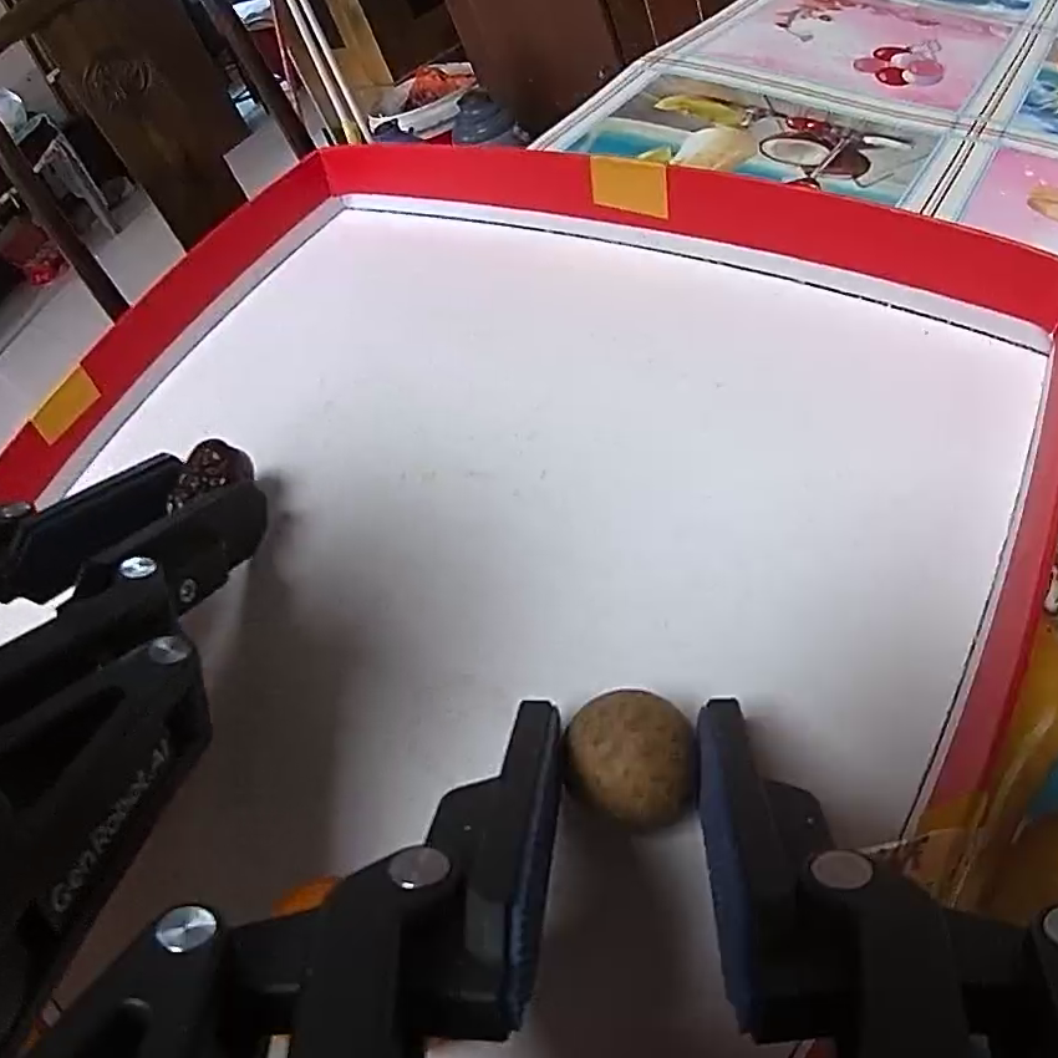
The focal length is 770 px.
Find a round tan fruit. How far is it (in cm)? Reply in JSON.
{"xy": [632, 757], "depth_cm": 11.0}
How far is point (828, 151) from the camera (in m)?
0.241
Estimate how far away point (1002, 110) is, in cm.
24.1
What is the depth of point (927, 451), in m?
0.154
